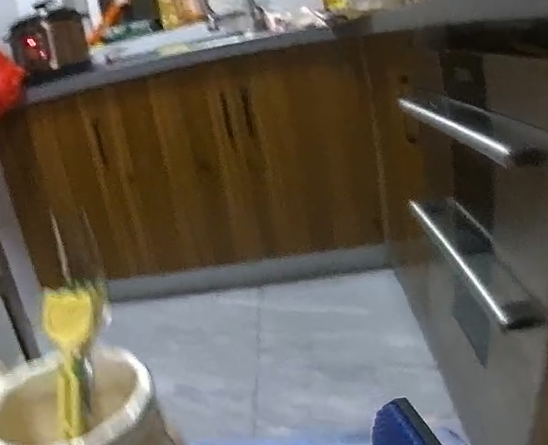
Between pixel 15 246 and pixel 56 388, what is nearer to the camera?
pixel 56 388

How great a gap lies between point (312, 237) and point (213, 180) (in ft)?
1.18

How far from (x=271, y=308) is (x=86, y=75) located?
0.90m

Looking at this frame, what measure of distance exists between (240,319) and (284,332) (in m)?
0.16

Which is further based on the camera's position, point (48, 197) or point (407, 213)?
point (48, 197)

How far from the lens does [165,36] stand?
1902mm

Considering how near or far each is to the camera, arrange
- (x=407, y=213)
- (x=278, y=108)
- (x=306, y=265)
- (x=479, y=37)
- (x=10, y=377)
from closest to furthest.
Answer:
(x=10, y=377)
(x=479, y=37)
(x=407, y=213)
(x=278, y=108)
(x=306, y=265)

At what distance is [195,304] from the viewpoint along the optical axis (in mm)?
1627

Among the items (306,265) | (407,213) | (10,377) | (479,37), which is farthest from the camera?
(306,265)

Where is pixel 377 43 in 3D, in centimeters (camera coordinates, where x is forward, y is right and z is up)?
(124.1, 27.4, 45.1)

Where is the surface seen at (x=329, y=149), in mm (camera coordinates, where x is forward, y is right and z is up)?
(1536, 170, 218)

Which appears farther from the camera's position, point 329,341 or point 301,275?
point 301,275

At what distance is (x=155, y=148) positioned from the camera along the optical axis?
5.008 feet

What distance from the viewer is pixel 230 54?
1.43m

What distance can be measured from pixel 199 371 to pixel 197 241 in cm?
48.0

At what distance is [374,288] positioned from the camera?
1557mm

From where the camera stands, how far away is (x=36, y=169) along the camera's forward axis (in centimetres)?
153.7

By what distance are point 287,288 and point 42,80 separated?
1.05 meters

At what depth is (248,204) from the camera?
1592mm

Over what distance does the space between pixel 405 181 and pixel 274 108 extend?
465 millimetres

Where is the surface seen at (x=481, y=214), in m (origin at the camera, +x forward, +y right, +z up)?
(0.752, 0.323, 0.017)

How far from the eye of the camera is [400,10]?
0.88 metres

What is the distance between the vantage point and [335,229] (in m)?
1.62
